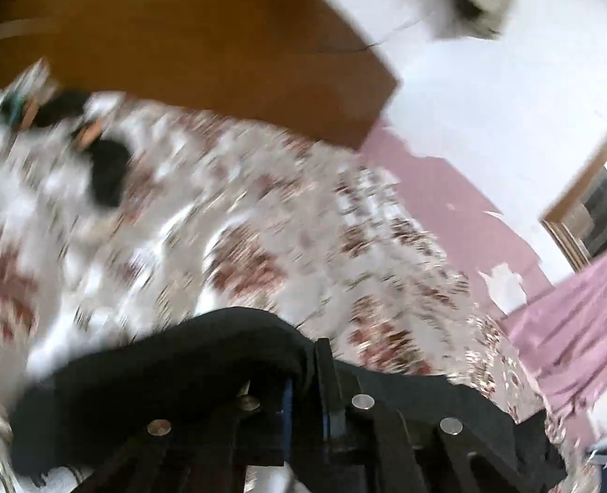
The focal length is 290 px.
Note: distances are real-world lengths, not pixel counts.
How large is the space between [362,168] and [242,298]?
90.8 cm

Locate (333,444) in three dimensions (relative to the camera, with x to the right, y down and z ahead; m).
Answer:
(0.008, 0.049, 0.059)

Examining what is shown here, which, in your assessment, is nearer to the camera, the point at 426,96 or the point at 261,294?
the point at 261,294

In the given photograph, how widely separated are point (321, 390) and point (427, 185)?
4.194 ft

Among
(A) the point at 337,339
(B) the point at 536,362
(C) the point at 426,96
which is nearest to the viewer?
(A) the point at 337,339

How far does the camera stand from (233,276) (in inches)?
14.40

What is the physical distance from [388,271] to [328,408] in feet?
2.142

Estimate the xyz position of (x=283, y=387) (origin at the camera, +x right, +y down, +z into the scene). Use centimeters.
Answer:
(-0.6, 4.5, 8.3)

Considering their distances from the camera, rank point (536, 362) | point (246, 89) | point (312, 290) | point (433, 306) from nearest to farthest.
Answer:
point (312, 290), point (433, 306), point (246, 89), point (536, 362)

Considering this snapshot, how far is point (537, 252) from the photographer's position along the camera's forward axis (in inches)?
36.48

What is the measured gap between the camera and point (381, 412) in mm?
68

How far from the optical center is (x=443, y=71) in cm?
107.3

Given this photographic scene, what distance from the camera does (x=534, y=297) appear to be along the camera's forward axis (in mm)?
933

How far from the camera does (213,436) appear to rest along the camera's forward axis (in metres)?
0.058

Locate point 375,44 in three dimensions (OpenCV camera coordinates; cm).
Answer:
(28.8, -82.6, 92.5)

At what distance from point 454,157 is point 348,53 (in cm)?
64.3

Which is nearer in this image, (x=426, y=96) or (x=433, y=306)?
(x=433, y=306)

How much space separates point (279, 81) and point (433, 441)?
87.8cm

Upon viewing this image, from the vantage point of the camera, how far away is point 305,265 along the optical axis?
0.507 m

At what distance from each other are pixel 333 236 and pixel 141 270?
0.457 m

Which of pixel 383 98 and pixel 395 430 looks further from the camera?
pixel 383 98

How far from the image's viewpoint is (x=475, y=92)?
1.013 meters

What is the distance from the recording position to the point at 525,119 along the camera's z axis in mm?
904
